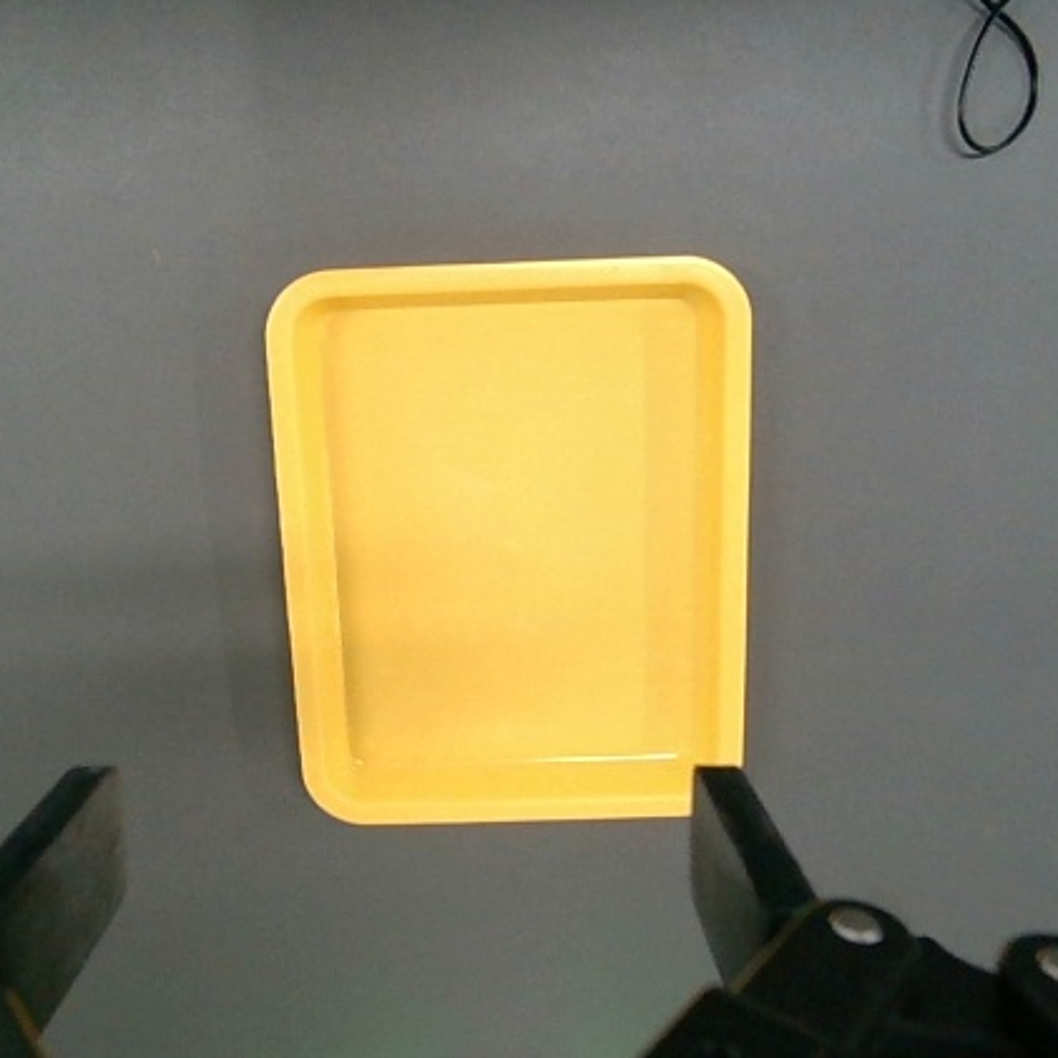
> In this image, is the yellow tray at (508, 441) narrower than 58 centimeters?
Yes.
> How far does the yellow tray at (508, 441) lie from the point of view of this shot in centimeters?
57.0 centimeters.
